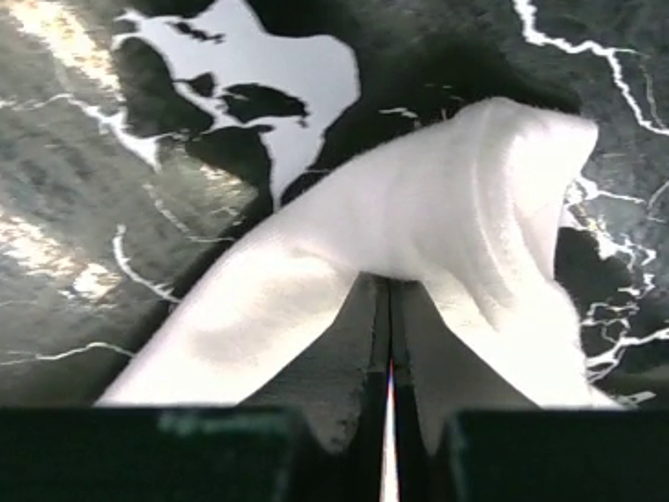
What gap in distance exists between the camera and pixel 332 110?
0.126 metres

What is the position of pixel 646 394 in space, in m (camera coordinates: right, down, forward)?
(0.100, 0.046, 0.226)

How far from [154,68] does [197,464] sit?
0.300 feet

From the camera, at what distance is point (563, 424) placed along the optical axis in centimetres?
3.4

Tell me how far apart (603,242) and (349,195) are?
71 mm

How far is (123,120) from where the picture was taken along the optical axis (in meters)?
0.120

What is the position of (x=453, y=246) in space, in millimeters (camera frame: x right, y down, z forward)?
(22, -1, 132)

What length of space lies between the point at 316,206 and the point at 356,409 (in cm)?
6.0

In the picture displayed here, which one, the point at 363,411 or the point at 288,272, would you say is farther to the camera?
the point at 288,272

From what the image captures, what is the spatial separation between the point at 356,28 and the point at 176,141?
1.44 inches

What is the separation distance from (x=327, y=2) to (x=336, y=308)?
0.061 meters

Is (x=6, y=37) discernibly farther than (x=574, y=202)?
No

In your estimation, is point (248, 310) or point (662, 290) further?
point (662, 290)

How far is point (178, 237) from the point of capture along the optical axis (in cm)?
14.0

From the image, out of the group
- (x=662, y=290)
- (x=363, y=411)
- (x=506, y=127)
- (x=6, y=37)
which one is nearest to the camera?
(x=363, y=411)

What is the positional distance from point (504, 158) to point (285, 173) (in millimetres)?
40

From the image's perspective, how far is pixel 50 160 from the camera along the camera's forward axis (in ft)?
0.403

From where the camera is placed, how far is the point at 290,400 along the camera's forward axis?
85 mm

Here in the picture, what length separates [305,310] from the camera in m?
0.146

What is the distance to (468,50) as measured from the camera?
4.80 inches

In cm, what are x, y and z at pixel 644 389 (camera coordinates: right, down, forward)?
(9.8, 4.4, 22.4)

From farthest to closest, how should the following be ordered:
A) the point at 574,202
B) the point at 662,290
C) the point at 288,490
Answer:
the point at 662,290, the point at 574,202, the point at 288,490

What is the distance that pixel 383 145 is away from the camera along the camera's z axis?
0.436 feet
